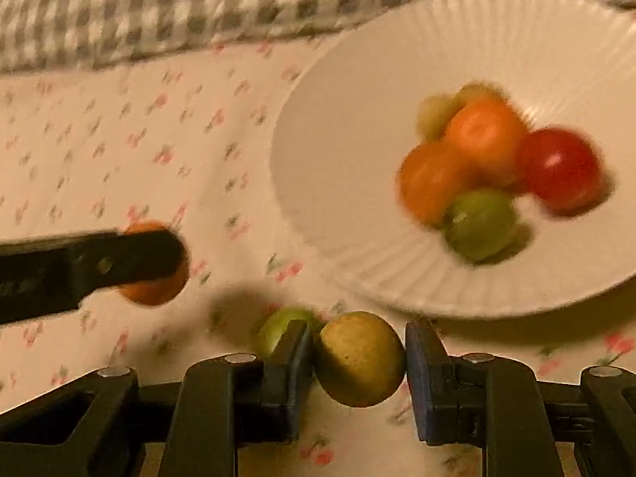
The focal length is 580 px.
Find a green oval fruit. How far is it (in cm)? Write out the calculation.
Position in the image: (360, 353)
Edges: (360, 311), (360, 407)
Apparent span = 407 - 311 = 96 px
Actual span ~ 2.1 cm
Distance from the camera = focal length * actual span / apparent span = 580 * 2.1 / 96 = 12.7 cm
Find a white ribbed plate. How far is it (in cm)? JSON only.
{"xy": [572, 60], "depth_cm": 29.4}
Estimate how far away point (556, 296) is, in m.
0.194
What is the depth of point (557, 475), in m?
0.062
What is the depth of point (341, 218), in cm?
25.7
